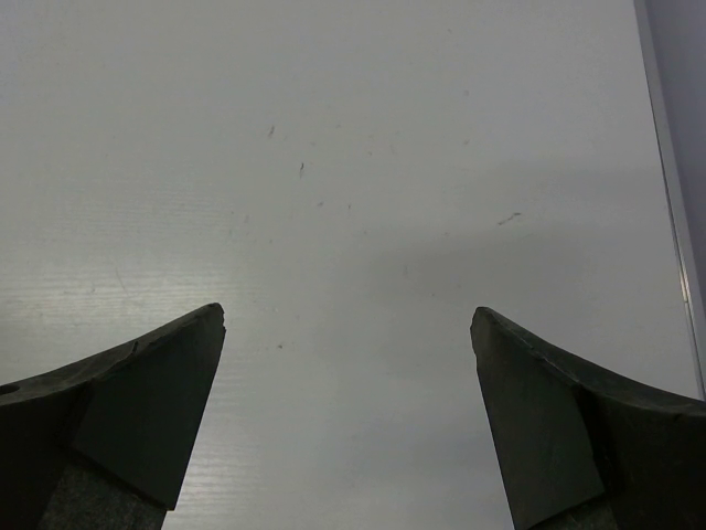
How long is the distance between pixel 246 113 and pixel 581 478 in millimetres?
303

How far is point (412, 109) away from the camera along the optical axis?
319 millimetres

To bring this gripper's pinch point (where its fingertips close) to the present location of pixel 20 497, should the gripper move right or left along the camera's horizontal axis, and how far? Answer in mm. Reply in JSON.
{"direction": "left", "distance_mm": 47}

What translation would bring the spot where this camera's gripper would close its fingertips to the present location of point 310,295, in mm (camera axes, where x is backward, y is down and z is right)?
(-139, 3, -29)

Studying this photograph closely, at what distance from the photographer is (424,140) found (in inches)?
12.37

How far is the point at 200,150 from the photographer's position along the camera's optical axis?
0.998ft

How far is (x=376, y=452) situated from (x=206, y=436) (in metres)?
0.106

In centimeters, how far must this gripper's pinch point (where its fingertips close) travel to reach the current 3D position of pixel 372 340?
14.0

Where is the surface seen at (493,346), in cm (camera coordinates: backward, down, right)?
(-12.5, 2.4, 3.8)

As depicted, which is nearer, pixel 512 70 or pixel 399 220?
pixel 399 220

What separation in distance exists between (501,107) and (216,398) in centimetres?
28.5

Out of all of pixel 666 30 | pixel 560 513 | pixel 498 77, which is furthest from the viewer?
pixel 666 30

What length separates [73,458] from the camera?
0.074m

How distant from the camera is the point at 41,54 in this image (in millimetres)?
313

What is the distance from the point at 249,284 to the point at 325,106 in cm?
13.9

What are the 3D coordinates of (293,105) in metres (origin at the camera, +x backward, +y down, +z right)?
(-0.315, -0.114, -0.049)

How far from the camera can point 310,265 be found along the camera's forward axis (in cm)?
29.2

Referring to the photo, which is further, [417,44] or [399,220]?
[417,44]

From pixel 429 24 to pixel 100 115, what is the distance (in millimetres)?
253

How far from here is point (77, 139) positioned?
0.989 ft

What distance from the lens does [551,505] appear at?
8.7 centimetres

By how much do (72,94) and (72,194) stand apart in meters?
0.076

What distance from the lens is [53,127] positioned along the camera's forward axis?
0.302 metres

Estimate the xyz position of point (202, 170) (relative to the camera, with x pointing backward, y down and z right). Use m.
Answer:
(-0.301, -0.064, -0.111)

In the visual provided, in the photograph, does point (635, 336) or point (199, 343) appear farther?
point (635, 336)

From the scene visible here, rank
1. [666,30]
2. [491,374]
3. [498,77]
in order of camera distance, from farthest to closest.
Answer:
1. [666,30]
2. [498,77]
3. [491,374]

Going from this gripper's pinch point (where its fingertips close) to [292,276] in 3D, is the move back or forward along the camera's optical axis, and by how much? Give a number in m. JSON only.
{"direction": "forward", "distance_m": 0.141}
